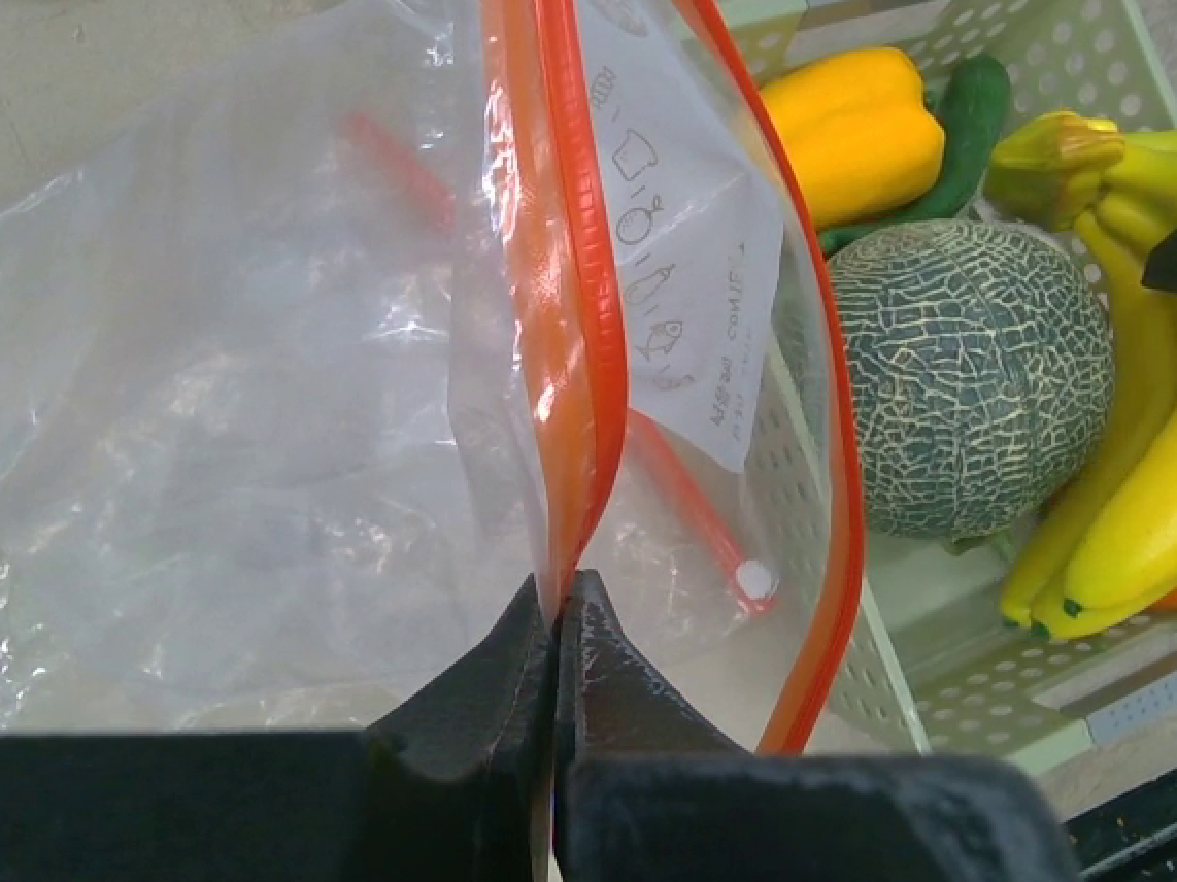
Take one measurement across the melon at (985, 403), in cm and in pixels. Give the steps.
True size ≈ 10.5 cm
Edge pixels: (958, 222), (1004, 526)
Size in the image = √((1004 - 958)² + (526 - 222)²) = 307 px
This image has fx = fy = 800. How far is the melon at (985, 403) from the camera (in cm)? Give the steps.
Depth = focal length · true size / size in the image = 800 · 10.5 / 307 = 27.4 cm
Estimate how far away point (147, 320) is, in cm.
31.5
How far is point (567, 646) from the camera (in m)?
0.104
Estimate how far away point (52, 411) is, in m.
0.304
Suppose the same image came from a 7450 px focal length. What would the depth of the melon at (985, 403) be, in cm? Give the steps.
Depth = focal length · true size / size in the image = 7450 · 10.5 / 307 = 254.8 cm
